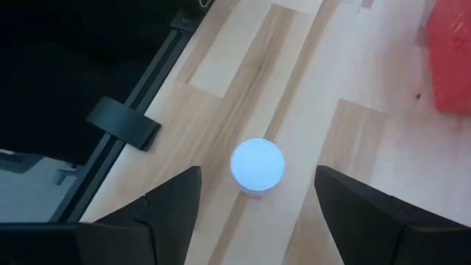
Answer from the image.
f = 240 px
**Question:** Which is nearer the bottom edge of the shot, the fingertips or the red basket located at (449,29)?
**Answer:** The fingertips are nearer the bottom of the shot than the red basket located at (449,29).

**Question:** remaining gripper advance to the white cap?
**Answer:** The approach depth from the fingertips to the white cap is about 0.7 inches.

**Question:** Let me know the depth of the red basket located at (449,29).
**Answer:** The depth at the red basket is 6.9 inches.

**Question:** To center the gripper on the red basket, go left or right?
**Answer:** Relative to my fingers, the red basket is on my right.

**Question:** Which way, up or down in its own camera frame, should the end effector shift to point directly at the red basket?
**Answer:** From the wrist cam's viewpoint, getting the tool on the red basket means going up.

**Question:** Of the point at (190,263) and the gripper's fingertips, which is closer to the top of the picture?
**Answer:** The gripper's fingertips are closer to the top edge than the point at (190,263).

